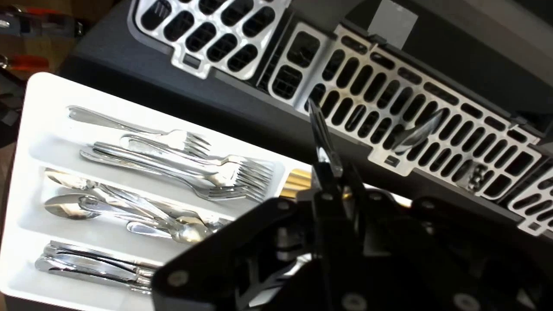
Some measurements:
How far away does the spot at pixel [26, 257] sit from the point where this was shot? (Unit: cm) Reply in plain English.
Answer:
The spot at pixel [26, 257] lies at roughly 40.8 centimetres from the camera.
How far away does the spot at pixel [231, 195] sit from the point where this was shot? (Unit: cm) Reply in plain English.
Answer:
The spot at pixel [231, 195] lies at roughly 40.1 centimetres from the camera.
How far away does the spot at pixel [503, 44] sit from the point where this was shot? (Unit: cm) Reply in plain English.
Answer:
The spot at pixel [503, 44] lies at roughly 38.5 centimetres from the camera.
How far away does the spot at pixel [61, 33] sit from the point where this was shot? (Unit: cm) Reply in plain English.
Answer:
The spot at pixel [61, 33] lies at roughly 37.1 centimetres from the camera.
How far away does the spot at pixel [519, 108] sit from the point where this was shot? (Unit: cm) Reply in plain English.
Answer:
The spot at pixel [519, 108] lies at roughly 42.0 centimetres from the camera.
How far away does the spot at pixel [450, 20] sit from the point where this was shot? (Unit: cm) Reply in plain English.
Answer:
The spot at pixel [450, 20] lies at roughly 36.9 centimetres from the camera.
